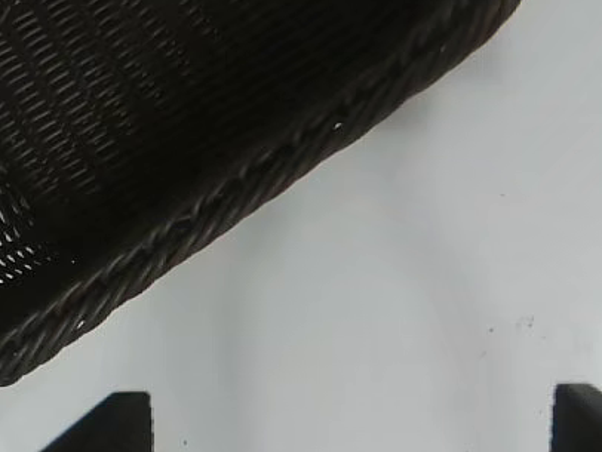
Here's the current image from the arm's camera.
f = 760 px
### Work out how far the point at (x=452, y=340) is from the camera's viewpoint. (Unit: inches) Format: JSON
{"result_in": 12.9}

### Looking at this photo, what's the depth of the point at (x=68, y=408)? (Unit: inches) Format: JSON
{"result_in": 15.0}

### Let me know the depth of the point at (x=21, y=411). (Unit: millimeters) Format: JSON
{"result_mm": 390}

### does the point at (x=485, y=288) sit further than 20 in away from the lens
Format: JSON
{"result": false}

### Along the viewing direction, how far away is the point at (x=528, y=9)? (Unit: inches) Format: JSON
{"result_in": 12.4}

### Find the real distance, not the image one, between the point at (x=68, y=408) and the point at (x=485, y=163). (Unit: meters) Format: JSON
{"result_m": 0.234}

